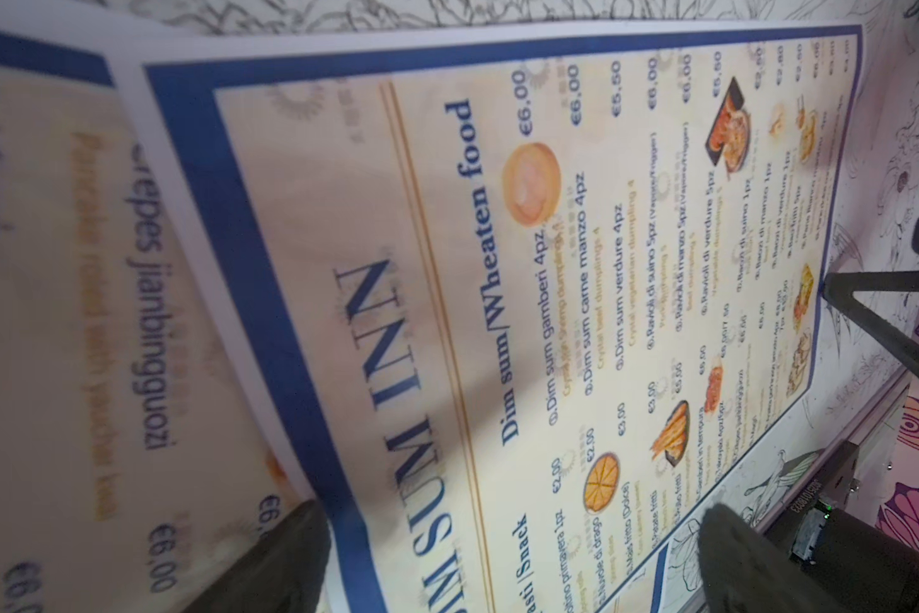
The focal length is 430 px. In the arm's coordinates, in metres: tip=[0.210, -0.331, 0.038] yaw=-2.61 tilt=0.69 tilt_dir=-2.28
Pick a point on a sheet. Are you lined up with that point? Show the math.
Sheet: at (505, 233)
Going straight down, the gripper lands at: (454, 462)
Gap right in the image ≈ 0.017 m
Gap up in the image ≈ 0.058 m
Image right, in the arm's axes = (cos(yaw), sin(yaw)) = (cos(-2.61), sin(-2.61)) = (-0.862, -0.507)
Image up, in the arm's axes = (-sin(yaw), cos(yaw)) = (0.507, -0.862)
Move = gap right * image right + gap up * image up = 0.017 * (-0.862, -0.507) + 0.058 * (0.507, -0.862) = (0.015, -0.059) m
Goal = tip + move = (0.210, -0.331) + (0.015, -0.059) = (0.225, -0.390) m
Length of the move = sqrt(0.015^2 + (-0.059)^2) = 0.061 m
Lined up (within 0.02 m)? 0.061 >= 0.02, so no
